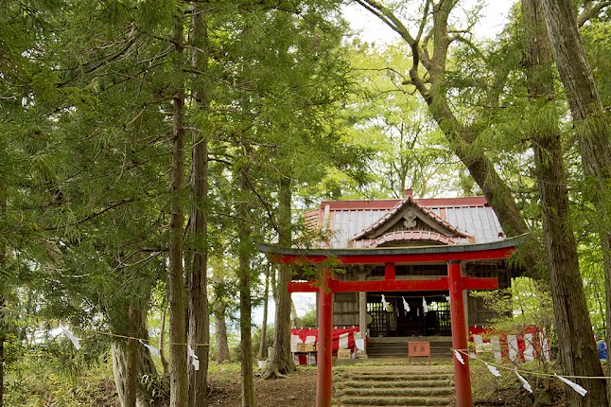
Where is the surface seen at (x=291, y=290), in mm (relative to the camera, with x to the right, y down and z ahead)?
(-259, 1628, 11626)

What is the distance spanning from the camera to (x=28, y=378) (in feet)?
49.9

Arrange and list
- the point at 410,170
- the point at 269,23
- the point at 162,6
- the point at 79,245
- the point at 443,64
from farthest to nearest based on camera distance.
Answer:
the point at 410,170
the point at 443,64
the point at 79,245
the point at 269,23
the point at 162,6

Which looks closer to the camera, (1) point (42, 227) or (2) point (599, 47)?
(1) point (42, 227)

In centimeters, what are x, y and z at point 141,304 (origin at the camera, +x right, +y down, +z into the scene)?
(-278, 171, 1043)

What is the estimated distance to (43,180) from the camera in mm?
7306

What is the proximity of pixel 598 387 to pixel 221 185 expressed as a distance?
6.90 metres

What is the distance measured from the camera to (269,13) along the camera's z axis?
25.4 feet

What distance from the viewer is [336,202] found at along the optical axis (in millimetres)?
20352

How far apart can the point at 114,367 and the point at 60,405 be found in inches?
161

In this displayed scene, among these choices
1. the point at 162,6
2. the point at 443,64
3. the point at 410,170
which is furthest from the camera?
the point at 410,170

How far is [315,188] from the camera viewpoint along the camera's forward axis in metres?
11.8

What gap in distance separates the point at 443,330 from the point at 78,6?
689 inches

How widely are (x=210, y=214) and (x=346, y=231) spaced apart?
33.8 feet

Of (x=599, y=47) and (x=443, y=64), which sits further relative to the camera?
(x=443, y=64)

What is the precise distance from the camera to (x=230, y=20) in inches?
278

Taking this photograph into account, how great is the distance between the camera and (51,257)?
10.3m

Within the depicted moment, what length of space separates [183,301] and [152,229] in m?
1.51

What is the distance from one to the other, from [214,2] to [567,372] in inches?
258

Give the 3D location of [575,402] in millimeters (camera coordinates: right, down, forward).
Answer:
(3570, 2634, 8180)

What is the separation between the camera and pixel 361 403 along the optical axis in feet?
43.7

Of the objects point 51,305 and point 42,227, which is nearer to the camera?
point 42,227

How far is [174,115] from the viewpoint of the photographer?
8291 mm
